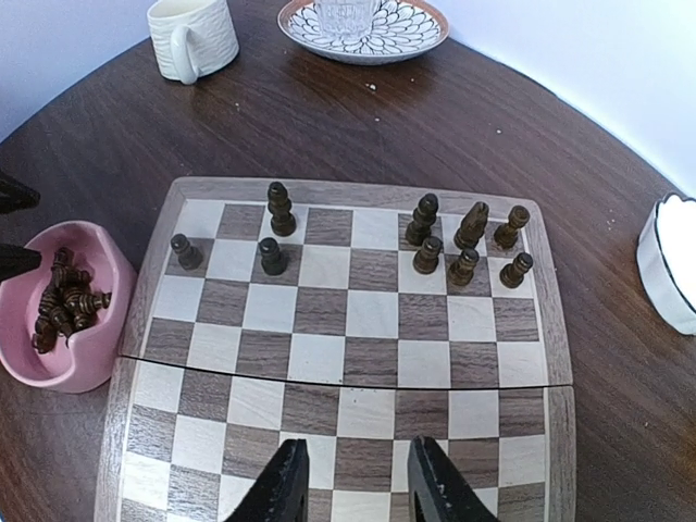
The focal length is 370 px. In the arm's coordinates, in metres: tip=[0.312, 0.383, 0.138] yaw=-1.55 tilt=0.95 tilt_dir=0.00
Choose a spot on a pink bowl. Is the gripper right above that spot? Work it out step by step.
Pink bowl: at (78, 364)
Where the gripper would land: (354, 456)
Offset right in the picture: about -0.163 m
Offset up in the picture: about 0.034 m
Picture right, in the arm's axes = (cos(yaw), sin(yaw)) = (cos(-1.55), sin(-1.55)) = (0.021, -1.000)
Picture up, in the arm's axes = (-sin(yaw), cos(yaw)) = (1.000, 0.021)
Move = offset right * picture right + offset up * picture up = -0.163 * (0.021, -1.000) + 0.034 * (1.000, 0.021) = (0.031, 0.164) m
Goal = tip + move = (0.312, 0.383) + (0.031, 0.164) = (0.343, 0.547) m
Distance to move = sqrt(0.031^2 + 0.164^2) = 0.167 m
Lined up (within 0.02 m)? 0.167 >= 0.02, so no
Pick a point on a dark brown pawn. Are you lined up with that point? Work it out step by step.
Dark brown pawn: at (506, 234)
Where the gripper would land: (354, 456)
Offset right in the picture: about 0.104 m
Offset up in the picture: about 0.132 m
Picture right, in the arm's axes = (cos(yaw), sin(yaw)) = (cos(-1.55), sin(-1.55)) = (0.021, -1.000)
Picture up, in the arm's axes = (-sin(yaw), cos(yaw)) = (1.000, 0.021)
Move = offset right * picture right + offset up * picture up = 0.104 * (0.021, -1.000) + 0.132 * (1.000, 0.021) = (0.134, -0.101) m
Goal = tip + move = (0.312, 0.383) + (0.134, -0.101) = (0.446, 0.282) m
Distance to move = sqrt(0.134^2 + (-0.101)^2) = 0.168 m
Lined up (within 0.02 m)? 0.168 >= 0.02, so no
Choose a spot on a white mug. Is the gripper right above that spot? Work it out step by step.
White mug: at (191, 32)
Where the gripper would land: (354, 456)
Offset right in the picture: about -0.167 m
Offset up in the picture: about 0.367 m
Picture right, in the arm's axes = (cos(yaw), sin(yaw)) = (cos(-1.55), sin(-1.55)) = (0.021, -1.000)
Picture up, in the arm's axes = (-sin(yaw), cos(yaw)) = (1.000, 0.021)
Move = offset right * picture right + offset up * picture up = -0.167 * (0.021, -1.000) + 0.367 * (1.000, 0.021) = (0.363, 0.175) m
Goal = tip + move = (0.312, 0.383) + (0.363, 0.175) = (0.675, 0.558) m
Distance to move = sqrt(0.363^2 + 0.175^2) = 0.403 m
Lined up (within 0.02 m)? 0.403 >= 0.02, so no
